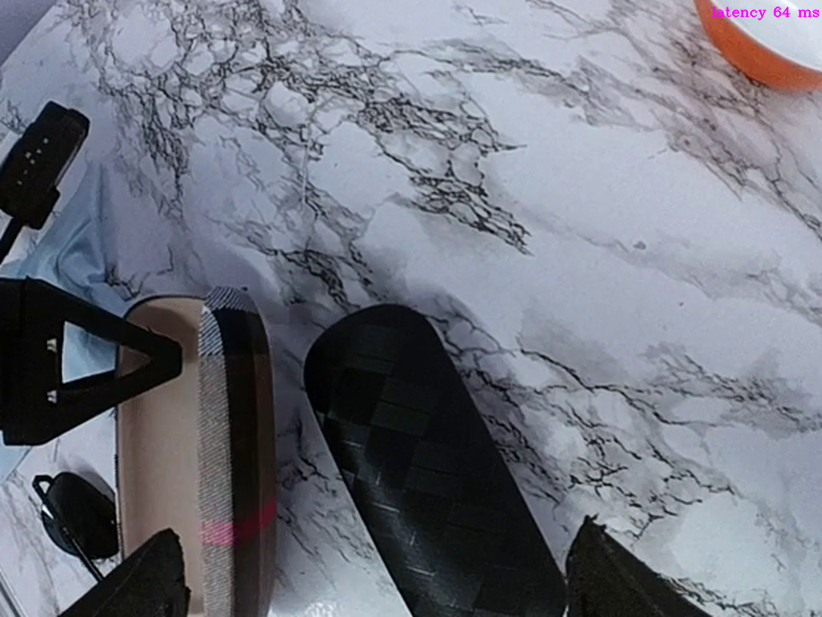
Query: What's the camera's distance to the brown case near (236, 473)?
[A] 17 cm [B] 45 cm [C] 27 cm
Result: [A]
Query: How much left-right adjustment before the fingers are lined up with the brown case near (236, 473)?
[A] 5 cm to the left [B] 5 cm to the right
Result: [A]
